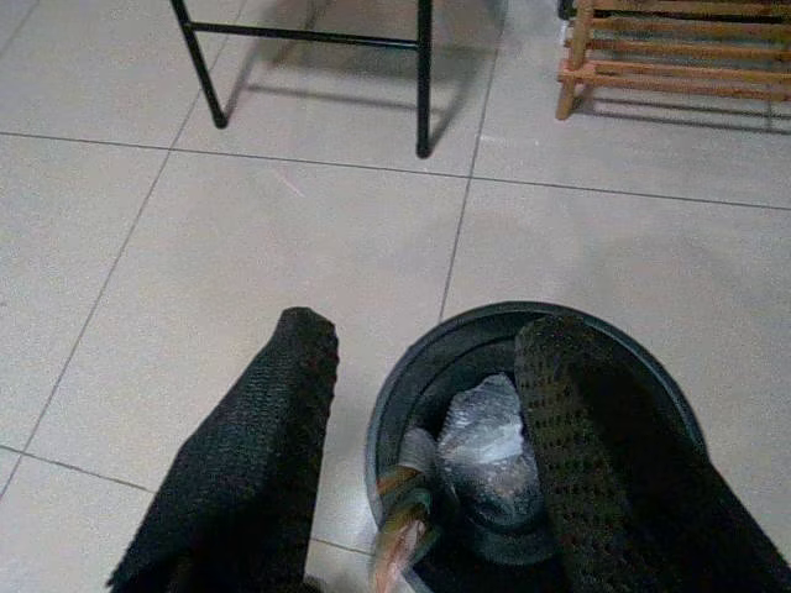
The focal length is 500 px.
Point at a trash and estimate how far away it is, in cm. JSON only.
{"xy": [487, 462], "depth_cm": 59.2}
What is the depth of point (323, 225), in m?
0.81
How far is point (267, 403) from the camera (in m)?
0.07
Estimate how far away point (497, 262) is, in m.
0.74
